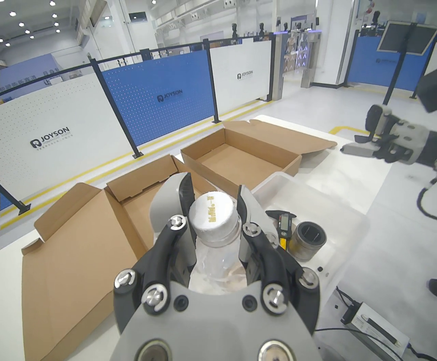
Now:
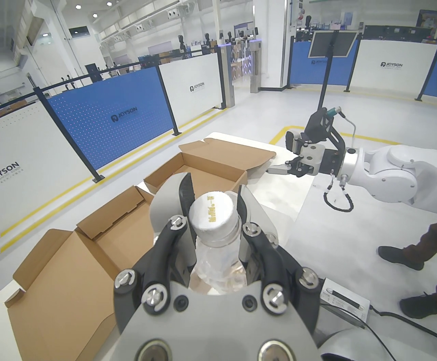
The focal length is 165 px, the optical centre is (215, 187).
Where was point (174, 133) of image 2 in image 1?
[214, 121]
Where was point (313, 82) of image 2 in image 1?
[374, 82]
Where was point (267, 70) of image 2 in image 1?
[324, 64]
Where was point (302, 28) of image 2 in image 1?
[368, 25]
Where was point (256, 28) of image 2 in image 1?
[318, 18]
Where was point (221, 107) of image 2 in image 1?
[266, 99]
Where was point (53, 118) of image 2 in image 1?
[104, 91]
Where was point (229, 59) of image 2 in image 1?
[284, 49]
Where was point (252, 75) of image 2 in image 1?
[306, 68]
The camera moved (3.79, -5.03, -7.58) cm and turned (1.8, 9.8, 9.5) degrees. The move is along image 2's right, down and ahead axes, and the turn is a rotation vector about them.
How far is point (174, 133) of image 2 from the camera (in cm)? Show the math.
In image 1: (214, 121)
Lens distortion: small
Corrected for the turn = (214, 121) rotated by (-1.8, -9.8, -9.5) degrees = (175, 129)
Shift in y = 129 - 133 = -4 px, too small to triangulate
Depth by eye ~ 293.0 cm
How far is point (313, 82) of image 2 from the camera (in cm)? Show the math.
In image 1: (374, 82)
Lens distortion: too large to triangulate
Depth by eye ~ 375.7 cm
